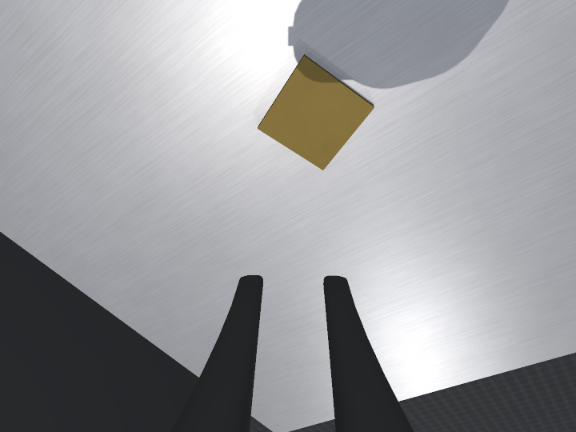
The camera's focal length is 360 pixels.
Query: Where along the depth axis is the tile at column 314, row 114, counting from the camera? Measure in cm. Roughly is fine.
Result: 30 centimeters
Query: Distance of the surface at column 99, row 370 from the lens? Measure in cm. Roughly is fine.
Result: 58 centimeters
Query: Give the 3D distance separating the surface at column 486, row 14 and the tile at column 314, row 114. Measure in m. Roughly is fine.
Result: 0.14 meters
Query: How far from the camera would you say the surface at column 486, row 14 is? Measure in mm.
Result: 258 millimeters
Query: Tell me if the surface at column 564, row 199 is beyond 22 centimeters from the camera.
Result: yes
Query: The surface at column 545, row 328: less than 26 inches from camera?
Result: yes
